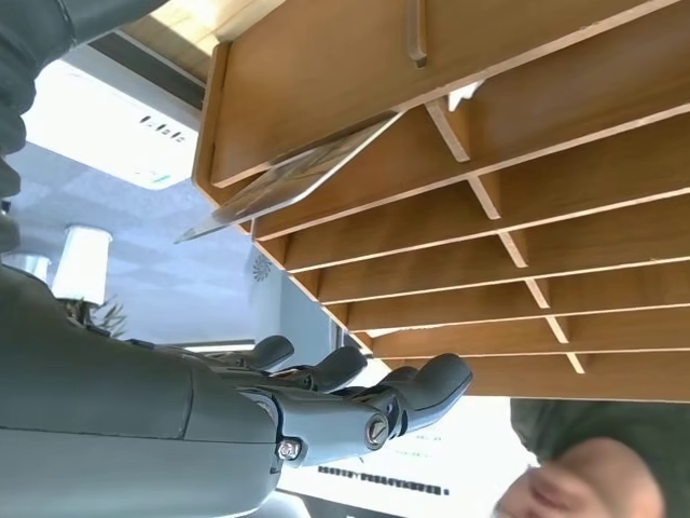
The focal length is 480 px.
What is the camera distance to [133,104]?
207 millimetres

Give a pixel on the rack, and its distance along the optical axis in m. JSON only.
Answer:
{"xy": [540, 206], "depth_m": 0.153}

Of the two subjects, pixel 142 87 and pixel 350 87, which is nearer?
pixel 350 87

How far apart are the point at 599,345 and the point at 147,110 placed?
22.0 centimetres

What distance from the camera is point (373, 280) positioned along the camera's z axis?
0.227 m

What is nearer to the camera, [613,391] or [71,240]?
[613,391]

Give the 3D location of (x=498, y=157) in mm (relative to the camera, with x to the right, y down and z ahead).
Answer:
(44, -29, 139)

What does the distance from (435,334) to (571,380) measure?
0.068 metres

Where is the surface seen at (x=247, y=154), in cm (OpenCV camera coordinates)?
(-3.7, -3.9, 18.0)

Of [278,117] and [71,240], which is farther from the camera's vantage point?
[71,240]

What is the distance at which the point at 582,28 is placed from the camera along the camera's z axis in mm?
104

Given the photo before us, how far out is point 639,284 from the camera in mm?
176

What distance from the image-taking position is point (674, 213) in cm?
15.2

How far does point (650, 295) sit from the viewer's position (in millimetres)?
173

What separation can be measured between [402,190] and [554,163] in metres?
0.048

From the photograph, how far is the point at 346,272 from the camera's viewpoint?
0.239 metres

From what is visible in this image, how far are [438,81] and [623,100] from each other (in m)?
0.045

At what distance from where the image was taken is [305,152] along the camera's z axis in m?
0.159

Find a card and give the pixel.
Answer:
(281, 183)
